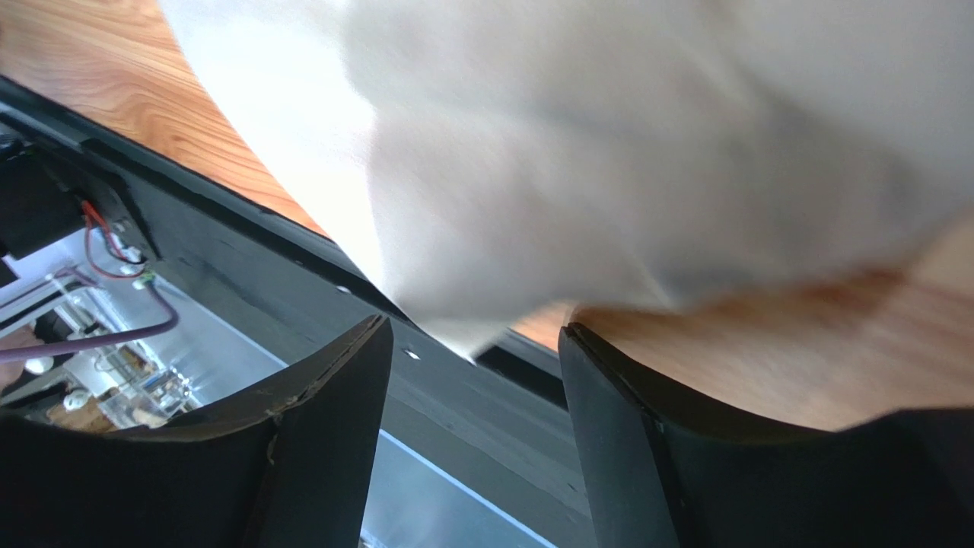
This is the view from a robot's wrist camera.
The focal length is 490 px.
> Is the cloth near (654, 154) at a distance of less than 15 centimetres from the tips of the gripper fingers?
yes
